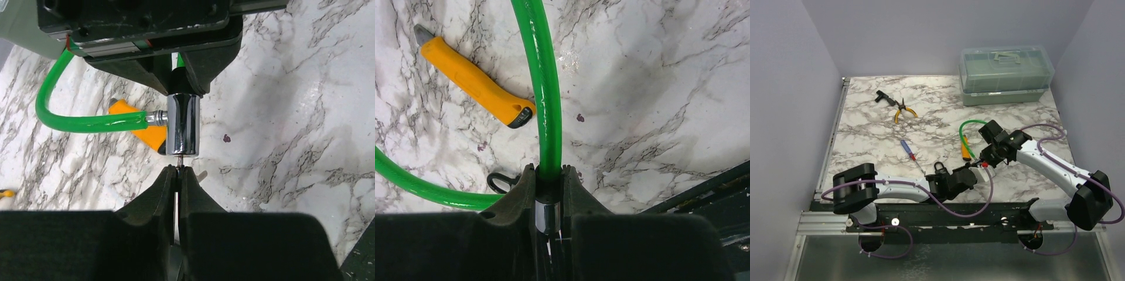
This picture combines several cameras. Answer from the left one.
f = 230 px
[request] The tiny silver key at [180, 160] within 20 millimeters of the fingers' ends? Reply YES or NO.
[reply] YES
